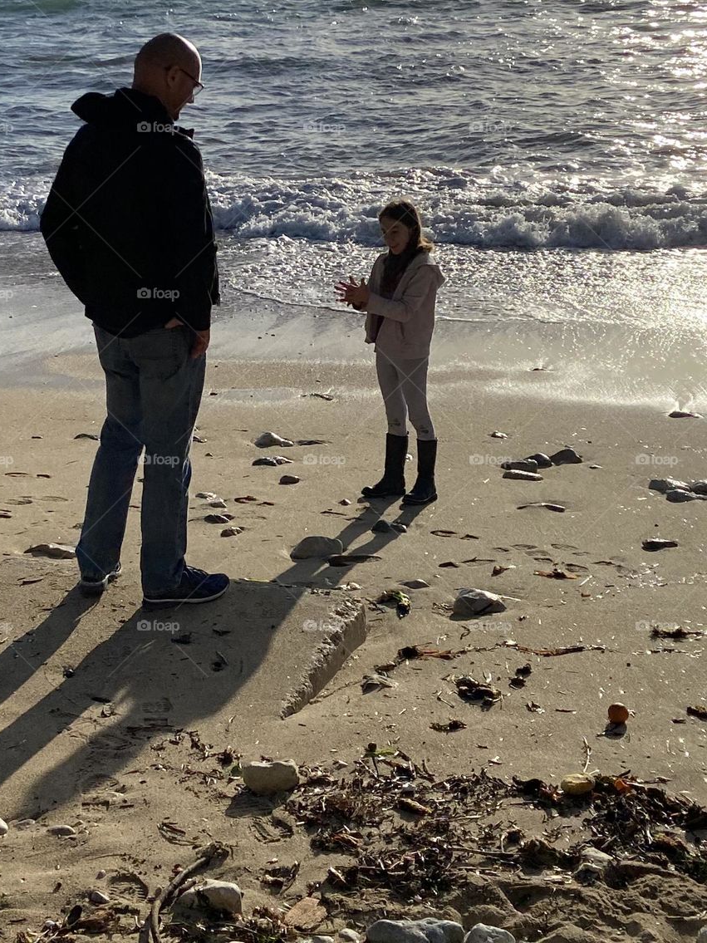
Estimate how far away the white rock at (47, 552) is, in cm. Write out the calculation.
Opposite edges: (25, 550), (75, 553)
Real size ~ 22.8 cm
Size in the image = sqrt((75 - 25)**2 + (553 - 550)**2) = 50 px
Focal length ~ 1100 px
Distance = focal length * real size / size in the image = 1100 * 22.8 / 50 = 501.6 cm
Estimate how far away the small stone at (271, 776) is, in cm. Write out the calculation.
Opposite edges: (242, 779), (300, 776)
Real size ~ 16.4 cm
Size in the image = sqrt((300 - 242)**2 + (779 - 776)**2) = 58 px
Distance = focal length * real size / size in the image = 1100 * 16.4 / 58 = 311.0 cm
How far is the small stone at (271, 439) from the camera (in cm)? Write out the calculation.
Opposite edges: (254, 443), (294, 442)
Real size ~ 24.3 cm
Size in the image = sqrt((294 - 254)**2 + (443 - 442)**2) = 40 px
Distance = focal length * real size / size in the image = 1100 * 24.3 / 40 = 668.2 cm
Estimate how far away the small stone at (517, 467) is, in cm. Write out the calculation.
Opposite edges: (501, 464), (538, 467)
Real size ~ 21.0 cm
Size in the image = sqrt((538 - 501)**2 + (467 - 464)**2) = 37 px
Distance = focal length * real size / size in the image = 1100 * 21.0 / 37 = 624.3 cm
